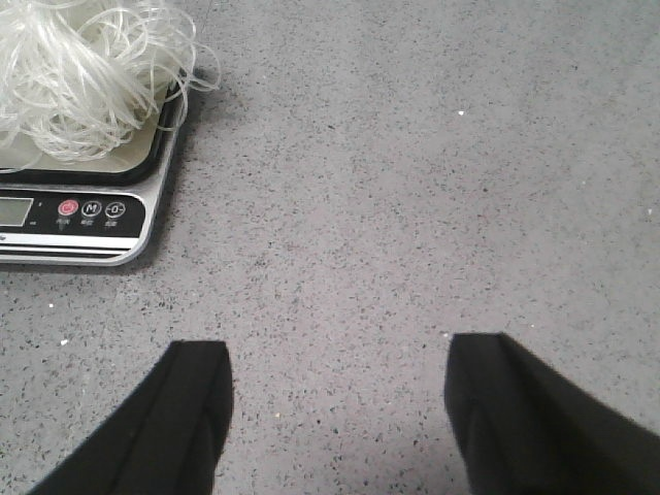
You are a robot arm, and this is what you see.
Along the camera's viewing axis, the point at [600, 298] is 32.0 centimeters out.
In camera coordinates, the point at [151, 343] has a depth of 29.3 centimeters.
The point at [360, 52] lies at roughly 45.5 centimeters from the camera.
